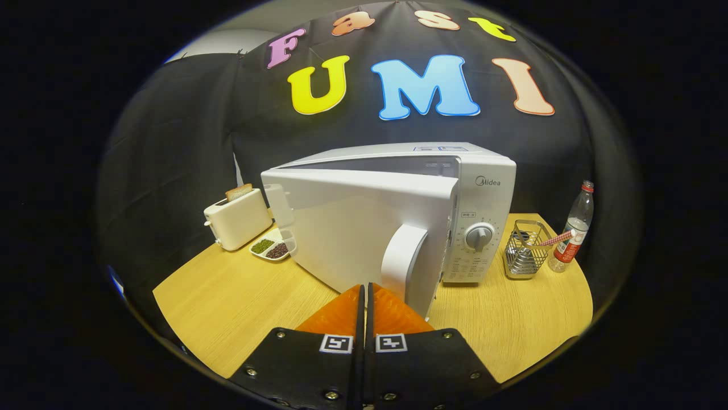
Quick one: depth of the microwave door at x=353, y=228 (millimeters)? Answer: Approximately 170 millimetres.
please estimate depth for the counter at x=227, y=302
Give it in millimeters. Answer: Maybe 266 millimetres.
What's the range from the camera to the toaster at x=238, y=219 (millimeters)? Answer: Close to 490 millimetres.
distance camera the dial at x=479, y=236
Give it in millimeters. Answer: Around 202 millimetres.
In this picture, how far from the camera is the point at x=297, y=227 (millimeters)? Answer: Looks like 265 millimetres.
How far does the camera sit from the point at x=335, y=176 (millimeters)? Answer: Its depth is about 163 millimetres.
Measure the toaster at x=238, y=219 to the counter at x=227, y=302, straight line. Give it in millimeters. Answer: It comes to 318 millimetres.
in the picture how much farther away the point at x=384, y=105 is than the point at x=503, y=286
Give it in millimeters. Answer: It's 302 millimetres farther away.
